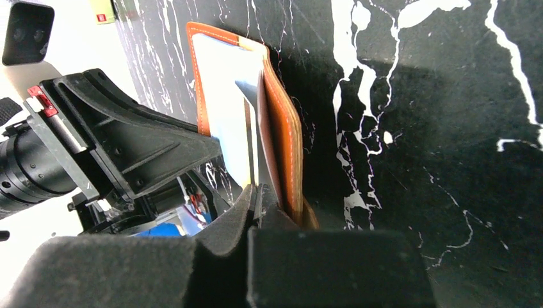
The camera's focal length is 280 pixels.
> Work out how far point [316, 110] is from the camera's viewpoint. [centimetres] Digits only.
13.0
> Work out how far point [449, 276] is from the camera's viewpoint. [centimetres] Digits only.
10.2
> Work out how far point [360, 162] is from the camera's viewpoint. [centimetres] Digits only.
11.9
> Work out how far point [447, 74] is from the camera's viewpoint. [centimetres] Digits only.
7.8
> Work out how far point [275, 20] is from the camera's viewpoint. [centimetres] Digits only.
13.1
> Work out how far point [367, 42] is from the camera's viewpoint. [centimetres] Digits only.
9.6
